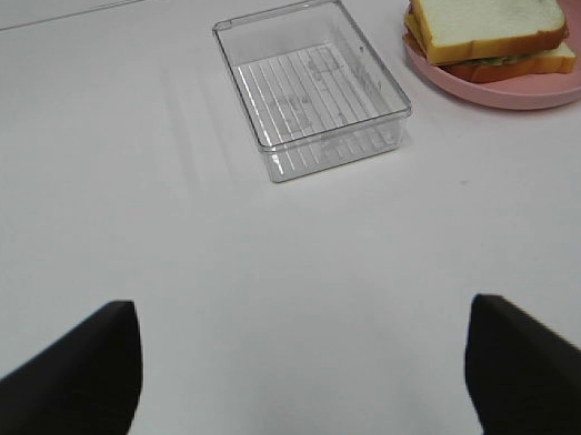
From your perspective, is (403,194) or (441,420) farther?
(403,194)

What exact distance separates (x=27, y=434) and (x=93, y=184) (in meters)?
0.436

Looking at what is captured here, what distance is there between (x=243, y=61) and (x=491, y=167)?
0.906 ft

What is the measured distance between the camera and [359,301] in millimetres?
398

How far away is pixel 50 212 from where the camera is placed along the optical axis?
0.469 metres

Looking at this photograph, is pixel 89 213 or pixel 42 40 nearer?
pixel 89 213

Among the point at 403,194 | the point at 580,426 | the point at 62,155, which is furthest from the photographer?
the point at 62,155

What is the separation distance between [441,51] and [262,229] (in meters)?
0.234

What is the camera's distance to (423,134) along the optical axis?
496mm

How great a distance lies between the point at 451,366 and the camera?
1.195ft

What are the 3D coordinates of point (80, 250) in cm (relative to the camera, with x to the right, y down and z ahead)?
(-16.7, 2.6, 44.4)

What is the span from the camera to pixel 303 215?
44.8 cm

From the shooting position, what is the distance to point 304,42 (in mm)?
581

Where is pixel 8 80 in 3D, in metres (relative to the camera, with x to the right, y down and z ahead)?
(-0.298, -0.145, 0.584)

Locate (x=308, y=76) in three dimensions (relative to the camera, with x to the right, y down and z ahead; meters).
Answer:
(0.018, -0.145, 0.556)

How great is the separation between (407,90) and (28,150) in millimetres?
365

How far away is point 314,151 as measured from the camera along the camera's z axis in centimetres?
45.5

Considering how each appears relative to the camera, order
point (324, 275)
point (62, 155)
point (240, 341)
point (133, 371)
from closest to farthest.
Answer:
point (133, 371), point (240, 341), point (324, 275), point (62, 155)

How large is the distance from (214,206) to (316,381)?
17.1 cm

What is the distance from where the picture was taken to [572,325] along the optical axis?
0.375m

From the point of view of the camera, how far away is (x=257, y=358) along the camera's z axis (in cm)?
37.7

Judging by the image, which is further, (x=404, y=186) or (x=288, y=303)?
(x=404, y=186)

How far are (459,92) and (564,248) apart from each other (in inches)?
6.86
